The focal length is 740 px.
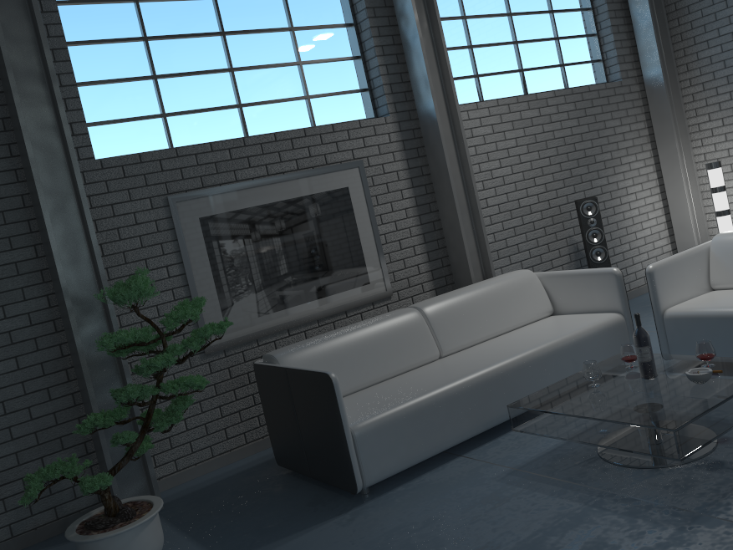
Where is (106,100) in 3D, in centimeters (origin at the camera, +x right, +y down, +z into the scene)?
(-162, -108, 454)

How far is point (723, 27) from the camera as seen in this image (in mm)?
6669

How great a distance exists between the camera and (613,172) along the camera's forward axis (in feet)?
22.7

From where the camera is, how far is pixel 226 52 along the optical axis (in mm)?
4996

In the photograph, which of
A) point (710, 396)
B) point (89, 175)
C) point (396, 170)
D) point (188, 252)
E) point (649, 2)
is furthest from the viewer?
point (649, 2)

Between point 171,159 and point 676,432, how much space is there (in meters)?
3.20

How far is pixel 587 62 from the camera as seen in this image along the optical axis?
7057mm

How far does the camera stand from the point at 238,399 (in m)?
4.73

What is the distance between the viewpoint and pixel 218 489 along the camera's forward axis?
425 centimetres

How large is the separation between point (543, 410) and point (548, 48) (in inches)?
173

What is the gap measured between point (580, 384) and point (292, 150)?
2.48 m

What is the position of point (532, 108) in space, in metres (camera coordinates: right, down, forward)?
(1.42, -1.43, 6.35)

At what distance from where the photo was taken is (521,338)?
4644mm

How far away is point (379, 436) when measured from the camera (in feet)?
12.0

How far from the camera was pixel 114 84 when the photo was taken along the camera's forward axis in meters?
4.57

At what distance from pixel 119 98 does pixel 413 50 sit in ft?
6.96

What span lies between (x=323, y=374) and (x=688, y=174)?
16.7 feet

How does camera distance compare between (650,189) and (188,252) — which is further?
(650,189)

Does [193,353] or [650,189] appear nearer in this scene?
[193,353]

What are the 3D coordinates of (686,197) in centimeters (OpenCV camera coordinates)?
(299, -73, 701)

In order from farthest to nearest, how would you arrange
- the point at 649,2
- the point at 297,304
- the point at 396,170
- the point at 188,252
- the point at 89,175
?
the point at 649,2 → the point at 396,170 → the point at 297,304 → the point at 188,252 → the point at 89,175

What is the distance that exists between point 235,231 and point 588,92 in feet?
12.4

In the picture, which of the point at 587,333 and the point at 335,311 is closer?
the point at 587,333
